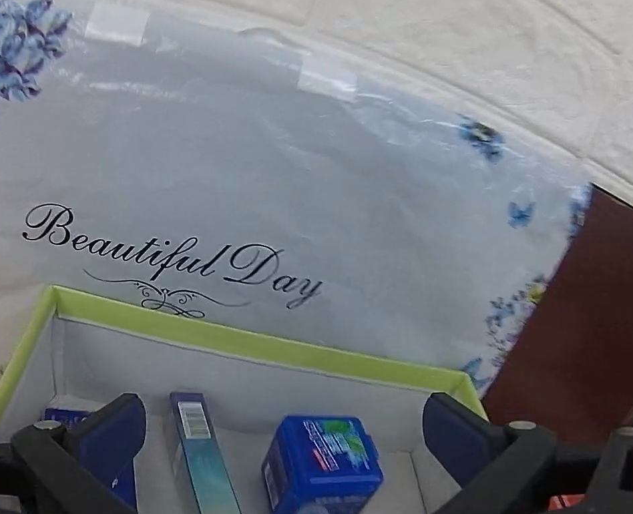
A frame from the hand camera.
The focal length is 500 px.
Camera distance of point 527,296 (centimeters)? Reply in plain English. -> Point 527,296 appears at a camera distance of 32.0 cm.
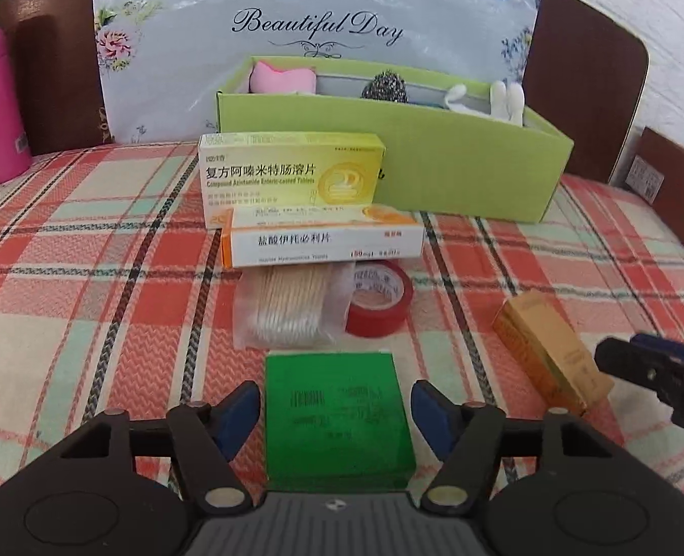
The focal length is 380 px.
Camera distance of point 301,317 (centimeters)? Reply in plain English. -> Point 301,317 appears at a camera distance of 19.1 cm.
